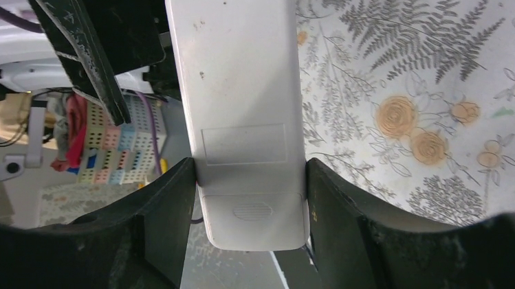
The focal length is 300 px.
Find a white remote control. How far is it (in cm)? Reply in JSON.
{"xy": [231, 4], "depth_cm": 11.6}
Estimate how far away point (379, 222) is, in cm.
6.6
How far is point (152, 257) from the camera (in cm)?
8.1
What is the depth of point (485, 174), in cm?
21.5
